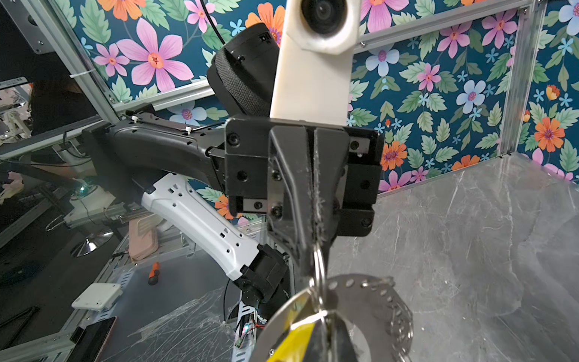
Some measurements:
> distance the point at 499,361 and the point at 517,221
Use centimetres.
31
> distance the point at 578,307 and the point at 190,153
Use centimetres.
62
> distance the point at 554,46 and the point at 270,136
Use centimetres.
80
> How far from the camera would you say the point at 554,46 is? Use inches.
21
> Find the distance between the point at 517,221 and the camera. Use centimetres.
49
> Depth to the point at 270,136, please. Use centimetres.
14
